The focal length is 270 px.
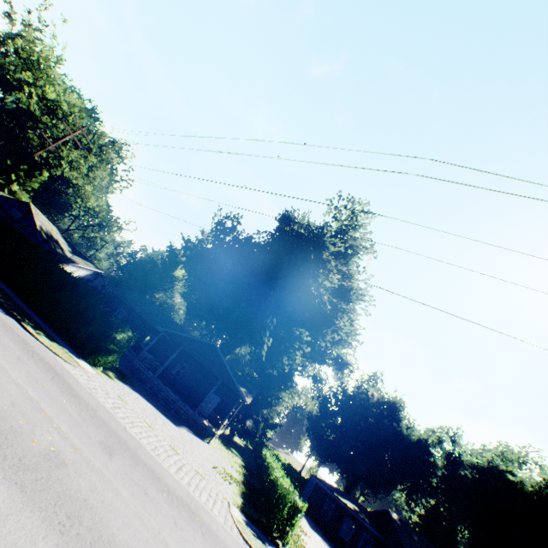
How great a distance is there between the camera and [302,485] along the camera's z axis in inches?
1929

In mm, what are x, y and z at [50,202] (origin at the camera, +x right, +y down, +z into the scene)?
(-60472, -19309, 74000)

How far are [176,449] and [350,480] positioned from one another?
47367mm

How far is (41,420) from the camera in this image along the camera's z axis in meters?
7.75

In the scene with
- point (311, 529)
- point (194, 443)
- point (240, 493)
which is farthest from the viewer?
point (311, 529)

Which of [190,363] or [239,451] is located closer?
[190,363]

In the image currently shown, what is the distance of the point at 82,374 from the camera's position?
14.0m

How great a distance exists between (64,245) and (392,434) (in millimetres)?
57980

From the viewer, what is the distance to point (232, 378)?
25656 millimetres

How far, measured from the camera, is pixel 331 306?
120ft

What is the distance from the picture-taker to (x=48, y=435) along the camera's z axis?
24.3 feet

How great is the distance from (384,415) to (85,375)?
162 ft

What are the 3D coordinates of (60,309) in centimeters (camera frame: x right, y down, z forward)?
(-1507, 251, 1933)

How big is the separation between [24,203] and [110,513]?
39613 millimetres

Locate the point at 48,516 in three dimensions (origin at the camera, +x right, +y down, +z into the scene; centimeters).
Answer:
(-426, 458, 517)

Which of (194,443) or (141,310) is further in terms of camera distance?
(141,310)

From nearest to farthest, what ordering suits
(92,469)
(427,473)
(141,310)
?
(92,469) → (141,310) → (427,473)

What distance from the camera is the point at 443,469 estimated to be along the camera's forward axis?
4050cm

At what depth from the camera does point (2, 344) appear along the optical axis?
10.1 m

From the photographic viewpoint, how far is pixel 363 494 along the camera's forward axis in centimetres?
5034

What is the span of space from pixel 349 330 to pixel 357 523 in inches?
844

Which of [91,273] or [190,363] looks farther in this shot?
[91,273]

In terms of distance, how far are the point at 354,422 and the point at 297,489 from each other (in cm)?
1524
